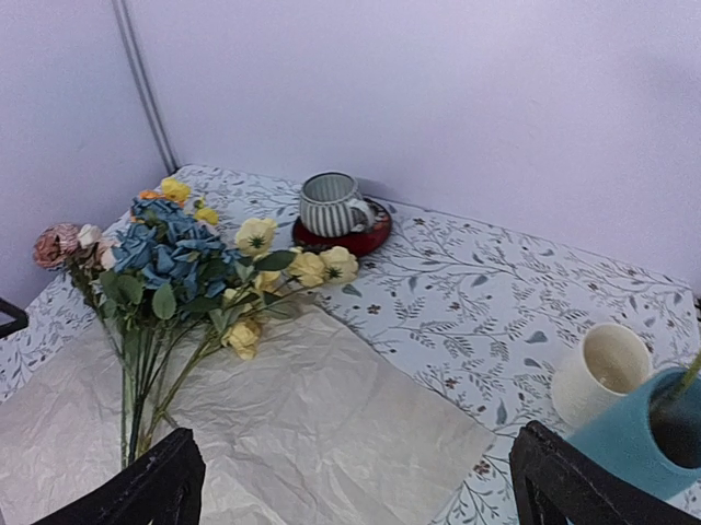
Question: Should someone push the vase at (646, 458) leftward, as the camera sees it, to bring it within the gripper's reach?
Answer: yes

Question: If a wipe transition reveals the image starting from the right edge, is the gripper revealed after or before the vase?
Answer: after

